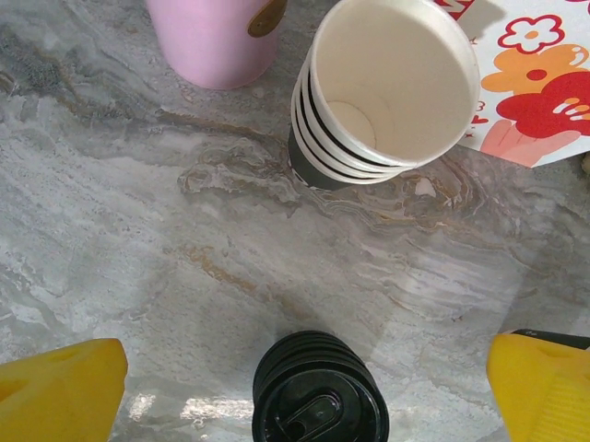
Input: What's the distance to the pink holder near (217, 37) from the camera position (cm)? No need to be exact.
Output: 24
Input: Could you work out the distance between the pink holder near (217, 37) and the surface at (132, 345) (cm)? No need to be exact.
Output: 24
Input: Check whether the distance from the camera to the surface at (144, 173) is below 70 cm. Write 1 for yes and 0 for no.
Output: 1
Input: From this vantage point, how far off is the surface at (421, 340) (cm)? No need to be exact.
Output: 33
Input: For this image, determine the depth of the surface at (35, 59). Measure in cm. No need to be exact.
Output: 30
